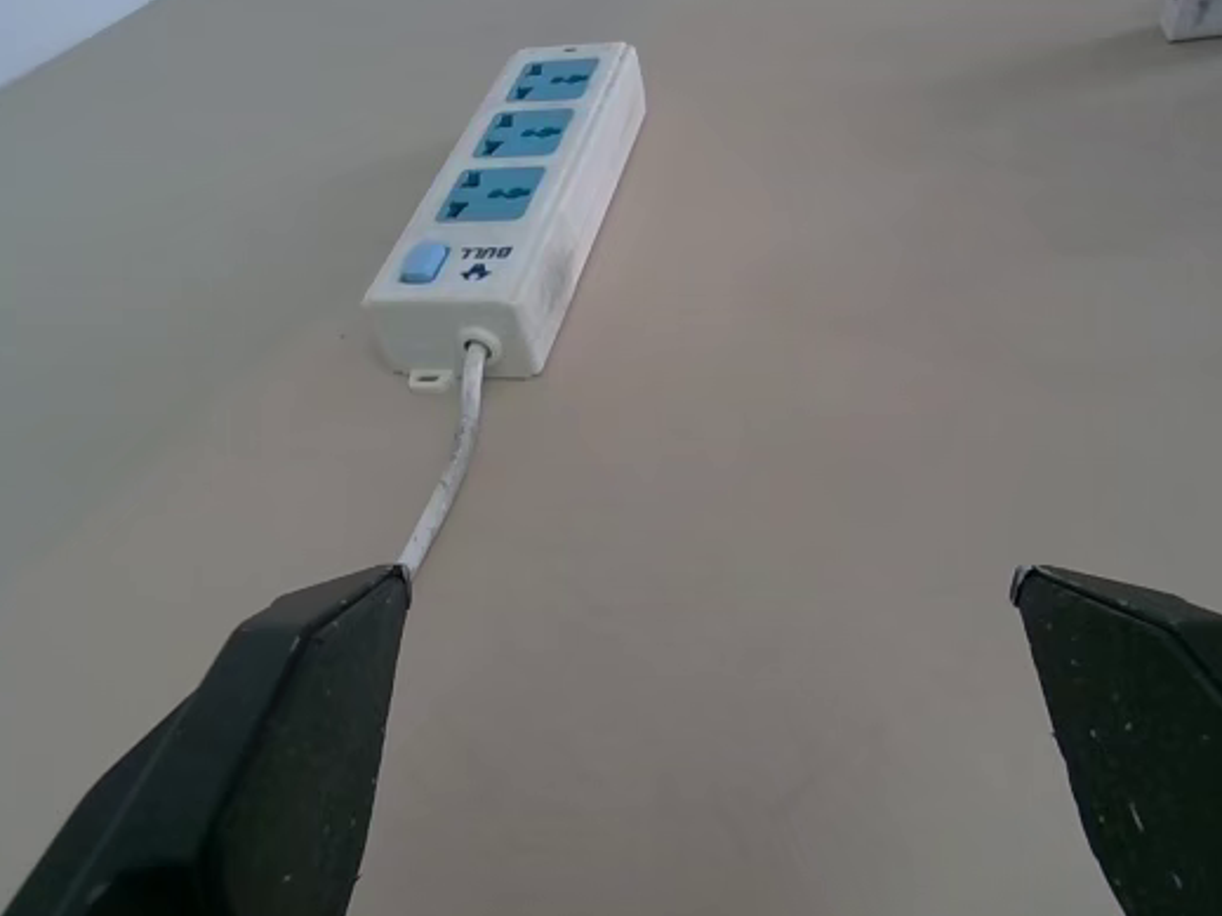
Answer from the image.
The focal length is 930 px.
Considering the gripper fingers open to 0.1 m, is the power strip at (486, 262) narrow enough to fit between them? Write 1 for yes and 0 for no.
1
Tell me: right or left, which way does the pale blue switch at (422, 262) have to move to be centred across the width of the photo?
right
